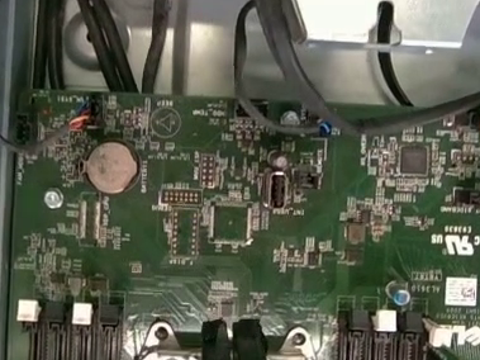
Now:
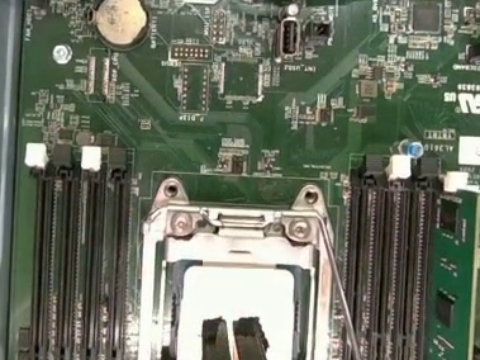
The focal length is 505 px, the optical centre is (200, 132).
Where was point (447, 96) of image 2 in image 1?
[434, 239]
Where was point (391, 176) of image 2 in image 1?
[378, 329]
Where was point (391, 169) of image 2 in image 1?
[378, 322]
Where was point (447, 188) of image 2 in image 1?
[433, 342]
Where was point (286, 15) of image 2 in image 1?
[275, 168]
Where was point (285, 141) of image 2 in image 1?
[274, 283]
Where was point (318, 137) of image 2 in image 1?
[306, 280]
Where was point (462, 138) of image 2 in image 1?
[449, 279]
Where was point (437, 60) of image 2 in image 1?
[424, 202]
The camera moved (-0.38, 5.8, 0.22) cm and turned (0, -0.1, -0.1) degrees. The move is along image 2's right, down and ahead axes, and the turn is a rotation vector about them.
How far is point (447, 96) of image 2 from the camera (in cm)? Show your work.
In image 1: (434, 239)
Lens distortion: small
Without the rotation = (434, 239) rotated by (0, 0.1, 0.1) degrees = (435, 239)
Parallax in y = 239 - 96 = 143 px
Pixels from centre = 239 - 132 = 107 px
Depth = (focal length · move down - pixels from centre · move ahead) / parallax = (505 · 5.8 - 107 · 0.22) / 143 = (2929 - 23.54) / 143 = 2905.46 / 143 = 20.3 cm
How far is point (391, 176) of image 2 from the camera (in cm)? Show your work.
In image 1: (378, 329)
Lens distortion: small
Without the rotation = (378, 329) rotated by (0, 0.1, 0.1) degrees = (379, 329)
Parallax in y = 329 - 176 = 153 px
Pixels from centre = 329 - 132 = 197 px
Depth = (focal length · move down - pixels from centre · move ahead) / parallax = (505 · 5.8 - 197 · 0.22) / 153 = (2929 - 43.34) / 153 = 2885.66 / 153 = 18.9 cm
